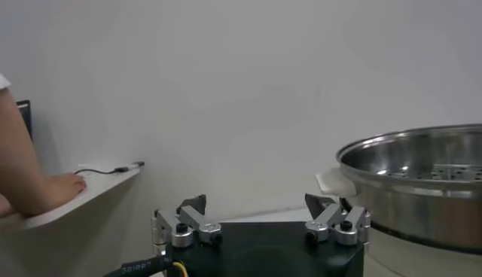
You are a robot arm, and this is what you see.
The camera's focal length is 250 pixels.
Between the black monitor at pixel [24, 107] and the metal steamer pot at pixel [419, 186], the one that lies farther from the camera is the black monitor.
